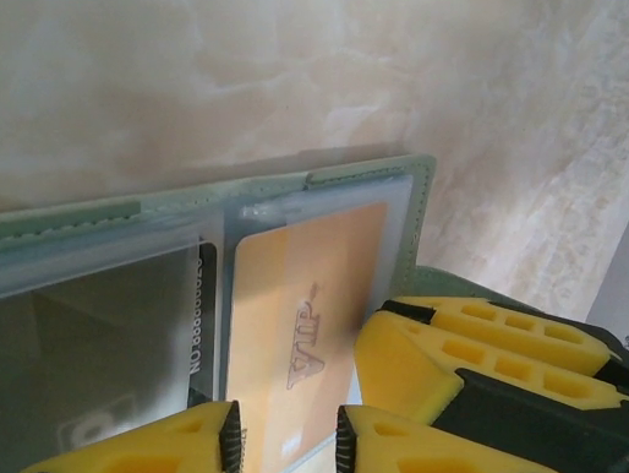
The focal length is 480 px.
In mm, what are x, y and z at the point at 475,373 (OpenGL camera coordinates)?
(37, -32, -113)

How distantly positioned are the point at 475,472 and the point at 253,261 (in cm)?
6.4

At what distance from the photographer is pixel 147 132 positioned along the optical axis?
8.7cm

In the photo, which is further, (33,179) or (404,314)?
(404,314)

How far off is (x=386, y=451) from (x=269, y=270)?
0.184 ft

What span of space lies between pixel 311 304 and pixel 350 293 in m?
0.019

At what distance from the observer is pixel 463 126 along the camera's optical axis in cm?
17.5

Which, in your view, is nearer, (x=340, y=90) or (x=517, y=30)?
(x=340, y=90)

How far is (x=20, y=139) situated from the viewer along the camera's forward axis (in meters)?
0.072

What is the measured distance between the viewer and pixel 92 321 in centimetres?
8.2

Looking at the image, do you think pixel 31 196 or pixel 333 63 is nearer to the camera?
pixel 31 196

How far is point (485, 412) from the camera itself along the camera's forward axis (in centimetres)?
10.6

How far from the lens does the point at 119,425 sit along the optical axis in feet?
0.303

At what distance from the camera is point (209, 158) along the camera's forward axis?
9.9 centimetres

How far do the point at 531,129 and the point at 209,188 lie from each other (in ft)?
0.573

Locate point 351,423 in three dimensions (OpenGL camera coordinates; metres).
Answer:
(0.006, -0.031, -0.080)

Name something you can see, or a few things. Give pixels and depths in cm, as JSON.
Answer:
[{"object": "dark card", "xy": [202, 315], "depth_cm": 10.2}, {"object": "gold card", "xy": [306, 321], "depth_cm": 13.5}]

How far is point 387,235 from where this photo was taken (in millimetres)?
157
